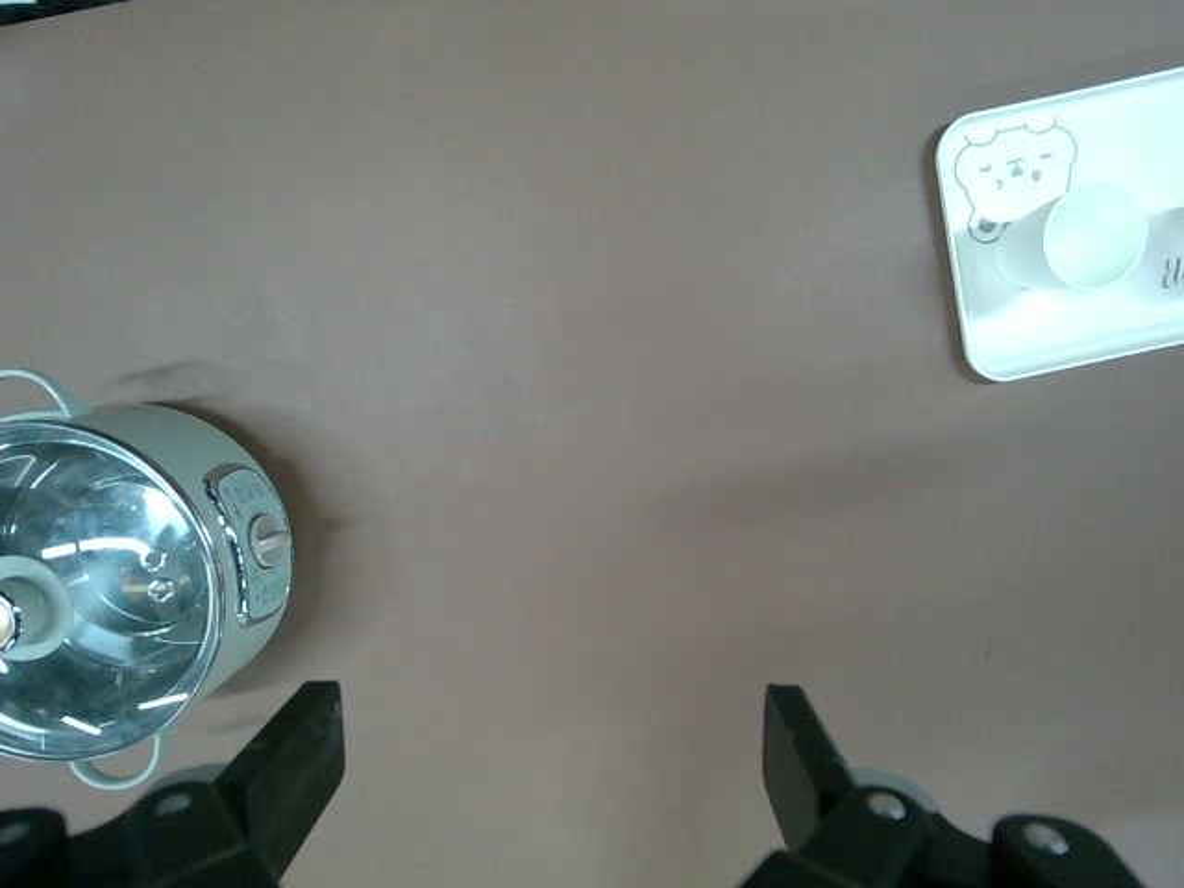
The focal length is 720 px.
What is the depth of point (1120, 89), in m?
0.58
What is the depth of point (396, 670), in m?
0.64
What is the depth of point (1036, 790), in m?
0.66
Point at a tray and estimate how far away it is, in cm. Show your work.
Position in the image: (1066, 333)
Edges: (1055, 95), (1096, 360)
Apparent size = sqrt((1096 - 1055)**2 + (360 - 95)**2) = 268 px
Physical size ~ 22.2 cm
Depth = focal length * physical size / apparent size = 720 * 22.2 / 268 = 59.6 cm
